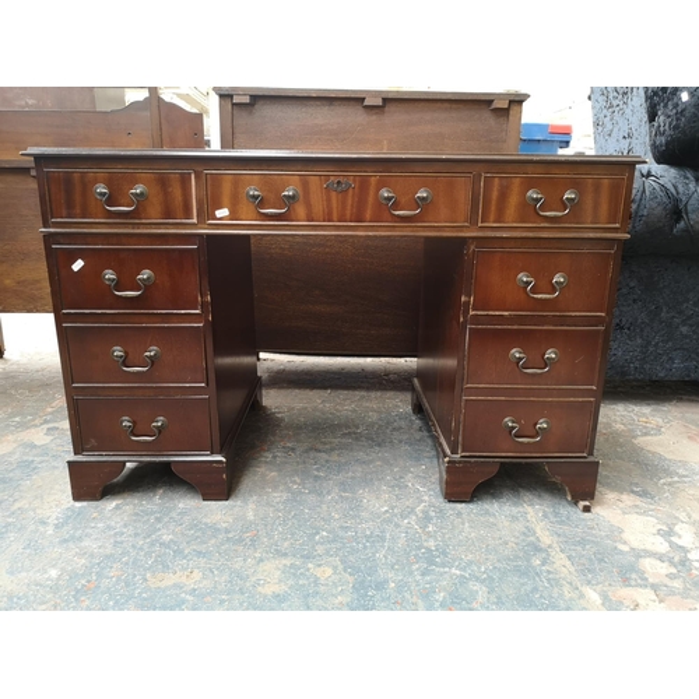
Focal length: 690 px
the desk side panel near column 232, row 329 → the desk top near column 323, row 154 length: 51 centimeters
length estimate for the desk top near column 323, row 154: 119 centimeters
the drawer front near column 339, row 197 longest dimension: 52 centimeters
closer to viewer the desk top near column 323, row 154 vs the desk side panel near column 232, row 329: the desk top
